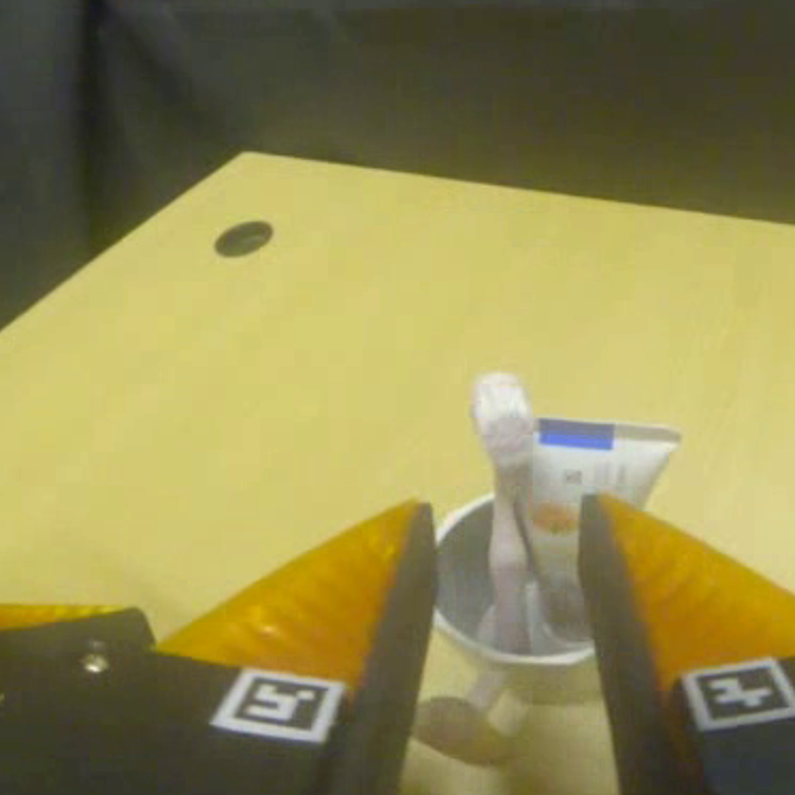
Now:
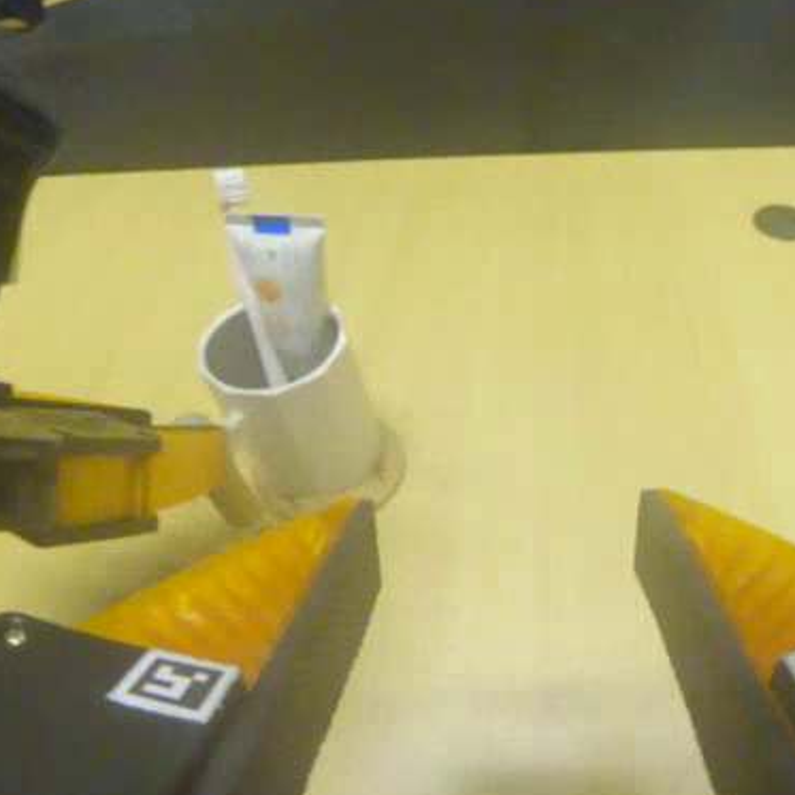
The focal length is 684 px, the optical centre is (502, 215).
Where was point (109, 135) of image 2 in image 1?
[464, 134]
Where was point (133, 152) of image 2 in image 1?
[501, 161]
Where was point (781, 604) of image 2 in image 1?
on the gripper
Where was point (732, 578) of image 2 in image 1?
on the gripper
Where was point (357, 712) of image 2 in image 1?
out of view
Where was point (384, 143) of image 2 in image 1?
out of view
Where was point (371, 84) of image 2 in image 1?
out of view
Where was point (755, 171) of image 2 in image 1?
out of view
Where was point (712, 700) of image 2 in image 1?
on the gripper
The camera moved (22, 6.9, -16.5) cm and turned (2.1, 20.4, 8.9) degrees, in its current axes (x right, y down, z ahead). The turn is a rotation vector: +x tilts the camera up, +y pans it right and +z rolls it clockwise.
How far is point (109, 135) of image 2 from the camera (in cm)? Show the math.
In image 1: (464, 134)
Lens distortion: too large to triangulate
Depth ≈ 70.0 cm
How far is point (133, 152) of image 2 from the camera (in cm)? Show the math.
In image 1: (501, 161)
Lens distortion: too large to triangulate
Depth ≈ 71.2 cm
